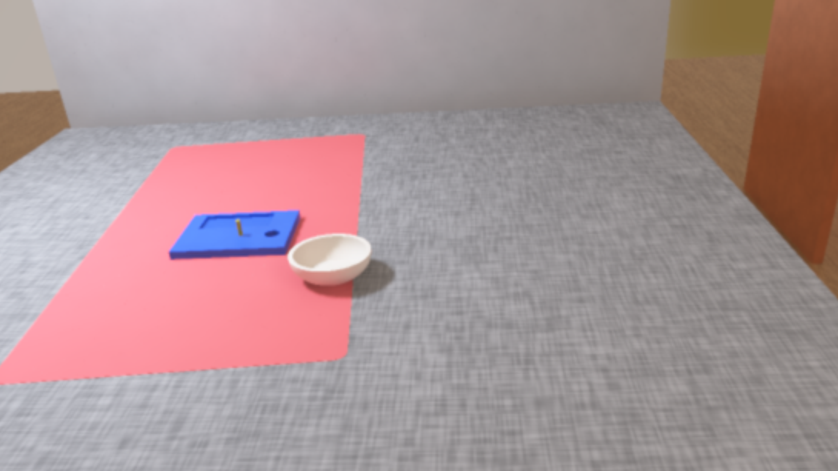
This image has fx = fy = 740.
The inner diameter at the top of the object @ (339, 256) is 0.07 metres.
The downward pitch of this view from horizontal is 25°.
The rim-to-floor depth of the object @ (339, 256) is 0.02 metres.
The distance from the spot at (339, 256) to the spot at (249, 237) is 0.11 metres.
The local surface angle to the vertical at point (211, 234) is 86°.
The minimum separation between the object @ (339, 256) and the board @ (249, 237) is 0.04 metres.
